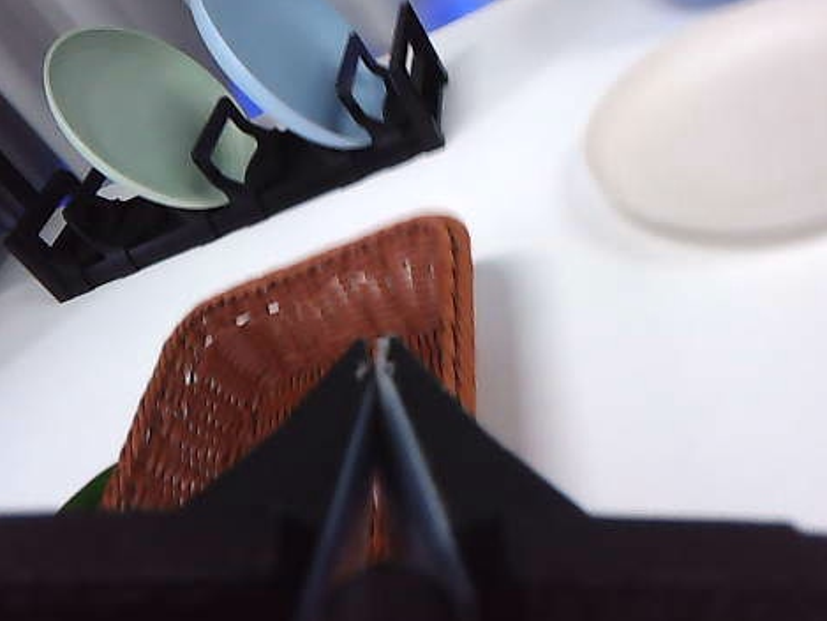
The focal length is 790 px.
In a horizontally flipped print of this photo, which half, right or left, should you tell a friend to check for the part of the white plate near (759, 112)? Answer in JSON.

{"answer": "left"}

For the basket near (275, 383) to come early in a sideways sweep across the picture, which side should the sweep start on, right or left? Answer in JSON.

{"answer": "left"}

